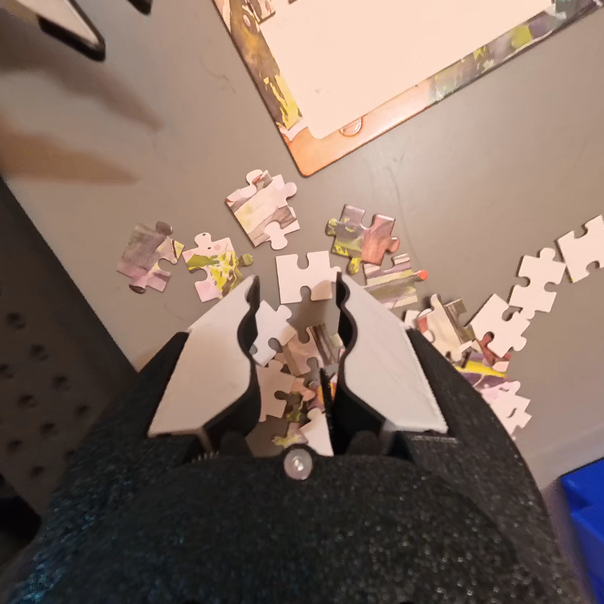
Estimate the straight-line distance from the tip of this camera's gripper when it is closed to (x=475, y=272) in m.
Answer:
0.121

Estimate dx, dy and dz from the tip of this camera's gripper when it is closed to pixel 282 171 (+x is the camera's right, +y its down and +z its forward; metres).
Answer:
(-0.012, -0.066, 0.005)

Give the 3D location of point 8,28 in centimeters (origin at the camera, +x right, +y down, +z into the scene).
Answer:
(-15.8, -14.8, 13.7)

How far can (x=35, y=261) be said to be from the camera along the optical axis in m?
0.148

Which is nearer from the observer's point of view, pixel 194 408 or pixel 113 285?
pixel 194 408

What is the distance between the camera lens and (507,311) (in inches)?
7.07

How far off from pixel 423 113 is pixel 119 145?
0.602 ft

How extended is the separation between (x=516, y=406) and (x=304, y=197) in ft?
0.716

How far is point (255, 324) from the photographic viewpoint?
107 millimetres

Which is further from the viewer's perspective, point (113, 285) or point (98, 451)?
point (113, 285)

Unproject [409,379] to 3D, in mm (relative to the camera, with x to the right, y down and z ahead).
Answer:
(31, 23, 74)

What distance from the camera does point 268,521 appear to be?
0.144ft

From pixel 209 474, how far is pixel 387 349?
61 mm

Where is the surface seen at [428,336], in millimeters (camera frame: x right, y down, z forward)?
(88, 24, 176)

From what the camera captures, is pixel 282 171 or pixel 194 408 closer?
pixel 194 408

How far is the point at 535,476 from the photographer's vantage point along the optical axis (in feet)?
0.666

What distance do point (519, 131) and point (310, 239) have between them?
0.480ft

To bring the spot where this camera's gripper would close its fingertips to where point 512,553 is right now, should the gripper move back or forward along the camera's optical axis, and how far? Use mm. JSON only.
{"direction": "back", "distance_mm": 112}

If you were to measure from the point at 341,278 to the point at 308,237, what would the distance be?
4.9 cm

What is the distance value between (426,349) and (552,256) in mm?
162

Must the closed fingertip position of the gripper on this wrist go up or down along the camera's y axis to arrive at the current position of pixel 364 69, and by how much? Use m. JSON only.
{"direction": "up", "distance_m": 0.121}

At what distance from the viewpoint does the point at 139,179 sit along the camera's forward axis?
0.153 m

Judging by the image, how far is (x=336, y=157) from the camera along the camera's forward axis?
155mm

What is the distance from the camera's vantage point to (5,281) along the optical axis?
14.1 cm

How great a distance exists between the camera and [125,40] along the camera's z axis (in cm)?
14.0
